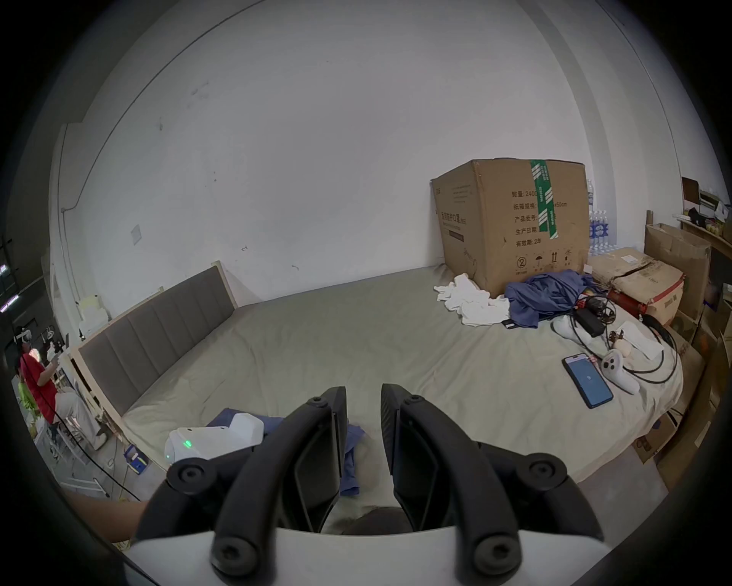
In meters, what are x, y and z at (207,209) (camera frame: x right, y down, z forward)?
(-1.137, -0.605, 1.210)

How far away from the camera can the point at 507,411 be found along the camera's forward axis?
326mm

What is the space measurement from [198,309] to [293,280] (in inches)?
25.80

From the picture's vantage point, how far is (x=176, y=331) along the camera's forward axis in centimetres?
88.1

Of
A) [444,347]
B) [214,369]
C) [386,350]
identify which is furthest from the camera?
[214,369]

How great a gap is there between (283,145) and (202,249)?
974mm

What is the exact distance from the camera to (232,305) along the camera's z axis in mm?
1409

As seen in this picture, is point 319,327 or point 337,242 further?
point 337,242

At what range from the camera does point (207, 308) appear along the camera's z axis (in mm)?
1150

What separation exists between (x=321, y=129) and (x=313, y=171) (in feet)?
0.880

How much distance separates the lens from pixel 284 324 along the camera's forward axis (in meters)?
0.955

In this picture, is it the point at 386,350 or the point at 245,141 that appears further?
the point at 245,141

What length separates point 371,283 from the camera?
1.190m

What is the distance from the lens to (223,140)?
3.350 feet

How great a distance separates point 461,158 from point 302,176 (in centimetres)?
93.7

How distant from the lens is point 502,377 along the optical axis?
407 millimetres

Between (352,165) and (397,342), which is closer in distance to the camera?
(397,342)

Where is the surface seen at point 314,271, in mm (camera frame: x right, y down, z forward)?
(-326, -143, 1341)

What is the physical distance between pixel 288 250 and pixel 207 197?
76.6 cm

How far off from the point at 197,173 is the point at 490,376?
1.979m

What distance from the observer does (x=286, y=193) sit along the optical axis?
116.6cm

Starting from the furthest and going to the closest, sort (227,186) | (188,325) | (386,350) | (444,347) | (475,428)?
(227,186)
(188,325)
(386,350)
(444,347)
(475,428)

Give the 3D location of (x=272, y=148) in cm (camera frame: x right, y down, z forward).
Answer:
(-57.2, -88.9, 105.6)
